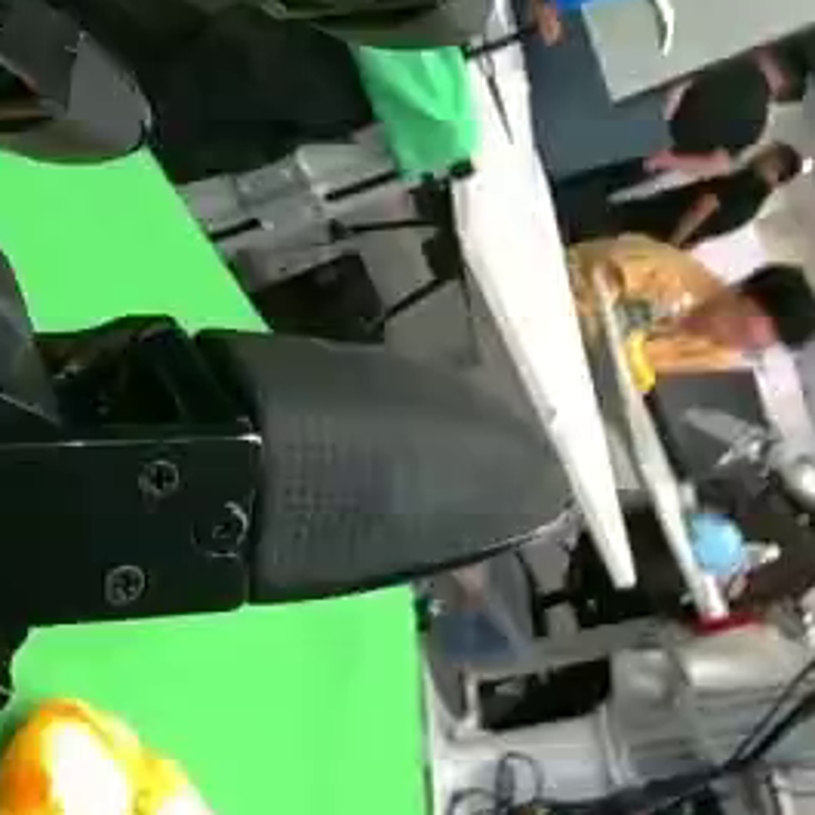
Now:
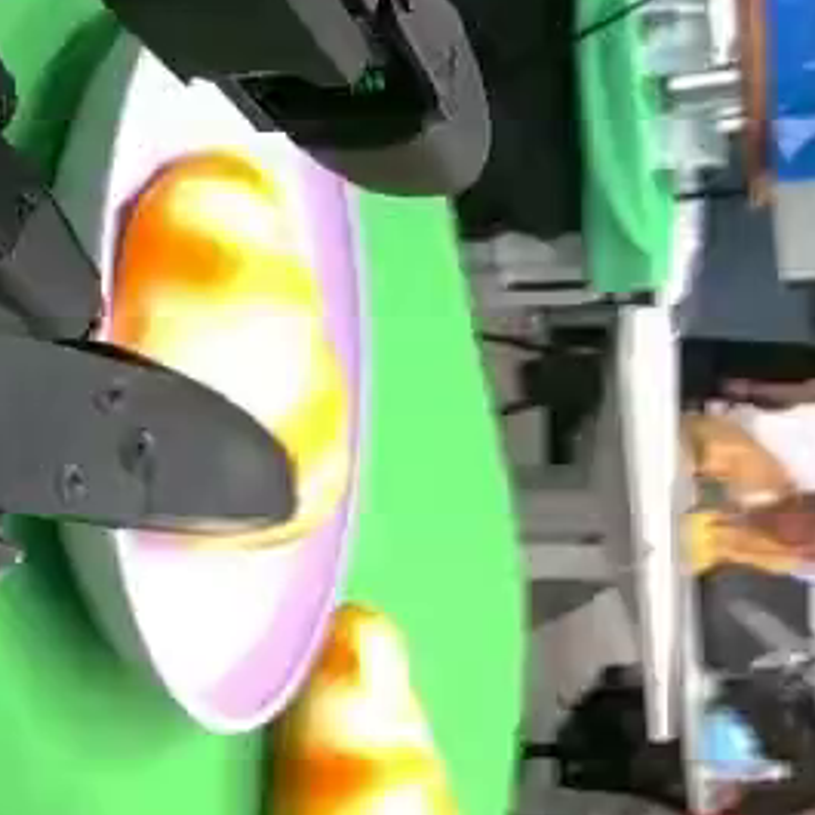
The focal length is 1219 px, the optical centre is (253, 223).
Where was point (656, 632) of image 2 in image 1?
[590, 484]
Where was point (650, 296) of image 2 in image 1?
[468, 165]
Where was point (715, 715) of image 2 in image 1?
[700, 520]
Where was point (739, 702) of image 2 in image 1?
[722, 499]
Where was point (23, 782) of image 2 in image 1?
out of view
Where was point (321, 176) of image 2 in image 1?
out of view
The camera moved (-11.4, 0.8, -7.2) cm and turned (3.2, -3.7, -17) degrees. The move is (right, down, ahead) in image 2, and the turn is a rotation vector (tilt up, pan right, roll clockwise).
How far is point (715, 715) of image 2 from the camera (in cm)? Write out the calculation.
Same point in image 1: (700, 520)
Lens distortion: too large to triangulate
Depth: about 269.1 cm
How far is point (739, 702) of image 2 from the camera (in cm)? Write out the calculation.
Same point in image 1: (722, 499)
Lens distortion: too large to triangulate
Depth: about 264.0 cm
